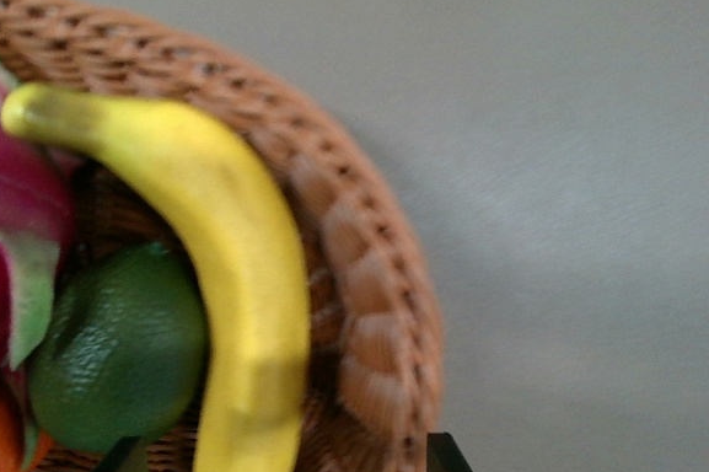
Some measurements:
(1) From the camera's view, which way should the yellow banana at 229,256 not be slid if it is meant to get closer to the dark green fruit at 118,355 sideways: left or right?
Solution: right
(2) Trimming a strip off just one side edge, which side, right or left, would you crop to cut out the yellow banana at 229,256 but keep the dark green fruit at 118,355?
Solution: right
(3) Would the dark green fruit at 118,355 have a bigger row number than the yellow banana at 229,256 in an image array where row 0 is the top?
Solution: yes
